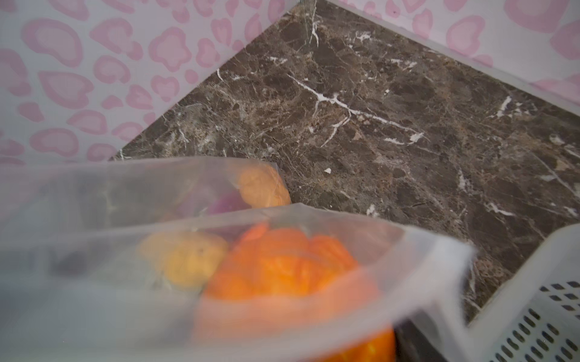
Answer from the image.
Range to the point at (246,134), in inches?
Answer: It's 15.5 inches away.
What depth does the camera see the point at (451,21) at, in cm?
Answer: The point at (451,21) sits about 35.3 centimetres away.
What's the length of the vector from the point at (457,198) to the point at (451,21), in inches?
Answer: Approximately 11.8 inches.
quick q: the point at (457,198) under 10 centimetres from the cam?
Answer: no
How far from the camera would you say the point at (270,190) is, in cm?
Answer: It's roughly 27.5 centimetres from the lens.
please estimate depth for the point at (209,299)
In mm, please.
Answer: Around 126 millimetres.
